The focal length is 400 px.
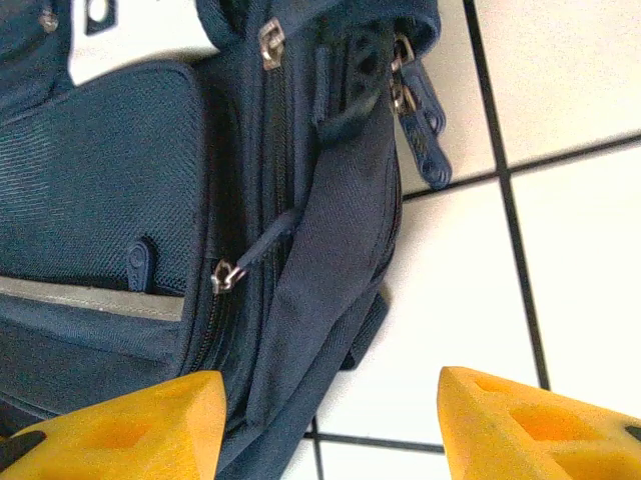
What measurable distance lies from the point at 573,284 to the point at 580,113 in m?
0.057

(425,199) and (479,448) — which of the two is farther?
(425,199)

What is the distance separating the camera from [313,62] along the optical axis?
13.5 cm

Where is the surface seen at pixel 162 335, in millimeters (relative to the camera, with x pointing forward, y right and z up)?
(156, -62, -36)

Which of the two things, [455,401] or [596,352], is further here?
[596,352]

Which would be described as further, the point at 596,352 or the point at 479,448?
the point at 596,352

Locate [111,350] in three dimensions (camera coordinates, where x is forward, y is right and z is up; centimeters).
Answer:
(17.2, -9.1, -4.7)

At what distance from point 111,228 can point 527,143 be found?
0.174 m

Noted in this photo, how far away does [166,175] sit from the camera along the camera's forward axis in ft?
0.525

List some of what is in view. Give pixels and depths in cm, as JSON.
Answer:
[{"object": "side strap", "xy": [331, 250], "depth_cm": 14.0}]

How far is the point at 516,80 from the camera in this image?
0.464 ft

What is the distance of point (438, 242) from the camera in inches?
6.14

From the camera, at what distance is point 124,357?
0.549 feet

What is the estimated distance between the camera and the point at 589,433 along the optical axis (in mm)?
62

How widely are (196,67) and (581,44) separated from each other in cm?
14.9

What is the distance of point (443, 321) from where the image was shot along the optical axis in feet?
0.505

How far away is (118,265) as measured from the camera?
0.174 metres

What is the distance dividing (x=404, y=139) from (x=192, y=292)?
10.5cm
